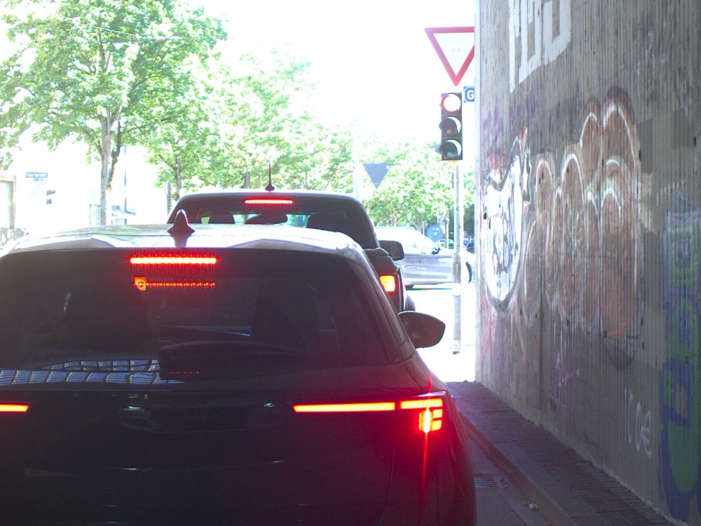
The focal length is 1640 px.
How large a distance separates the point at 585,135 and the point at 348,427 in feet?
21.7

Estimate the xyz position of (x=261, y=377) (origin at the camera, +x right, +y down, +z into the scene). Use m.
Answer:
(-0.24, 0.30, 4.37)

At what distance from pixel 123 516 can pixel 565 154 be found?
7483mm

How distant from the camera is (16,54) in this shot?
63.7 m

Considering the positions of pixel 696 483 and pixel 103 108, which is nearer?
pixel 696 483

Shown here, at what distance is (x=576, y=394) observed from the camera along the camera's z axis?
11058 millimetres

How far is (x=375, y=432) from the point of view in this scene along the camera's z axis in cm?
438

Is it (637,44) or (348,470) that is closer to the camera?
(348,470)

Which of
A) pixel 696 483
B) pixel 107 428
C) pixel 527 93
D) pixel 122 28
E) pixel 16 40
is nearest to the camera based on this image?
pixel 107 428

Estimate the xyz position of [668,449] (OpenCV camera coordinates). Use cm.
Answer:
(161, 94, 833)

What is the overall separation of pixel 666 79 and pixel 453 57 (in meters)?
13.4

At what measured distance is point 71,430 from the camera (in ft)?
13.9

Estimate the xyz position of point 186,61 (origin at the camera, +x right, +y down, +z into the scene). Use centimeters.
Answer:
(-568, -692, 5654)

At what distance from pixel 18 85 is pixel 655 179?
159 ft

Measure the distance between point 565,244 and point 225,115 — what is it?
47.8 metres

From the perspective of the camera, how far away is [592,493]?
915 centimetres

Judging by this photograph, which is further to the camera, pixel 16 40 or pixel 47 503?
pixel 16 40

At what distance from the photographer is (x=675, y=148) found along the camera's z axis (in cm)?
814

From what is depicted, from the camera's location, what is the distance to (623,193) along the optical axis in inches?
368

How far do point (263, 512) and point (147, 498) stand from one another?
0.33 metres

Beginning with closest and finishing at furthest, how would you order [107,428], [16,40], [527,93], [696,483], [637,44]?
[107,428] < [696,483] < [637,44] < [527,93] < [16,40]

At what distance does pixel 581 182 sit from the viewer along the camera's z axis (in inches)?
427

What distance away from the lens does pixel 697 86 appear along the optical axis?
7583 mm
